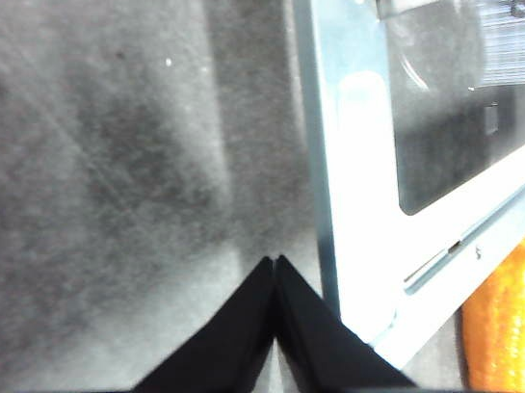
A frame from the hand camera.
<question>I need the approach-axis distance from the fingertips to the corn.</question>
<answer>I'd say 9 cm.</answer>
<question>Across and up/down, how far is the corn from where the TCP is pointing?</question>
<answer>Just 12 cm right and 9 cm down.</answer>
